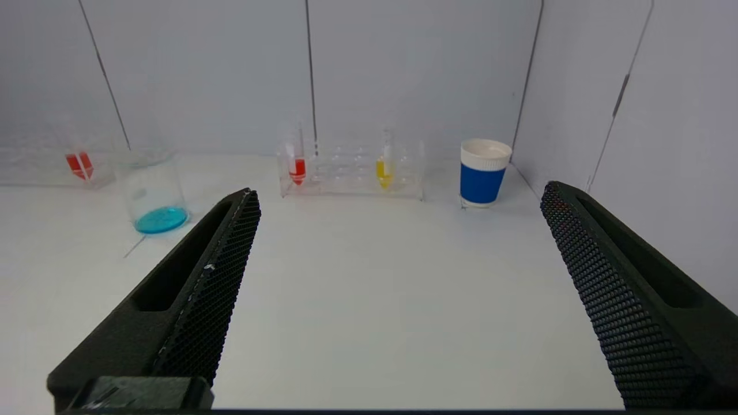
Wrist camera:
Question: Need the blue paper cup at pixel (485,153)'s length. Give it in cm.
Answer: 10.9

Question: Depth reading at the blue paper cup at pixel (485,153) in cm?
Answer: 59.6

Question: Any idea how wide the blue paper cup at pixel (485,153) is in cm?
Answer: 6.3

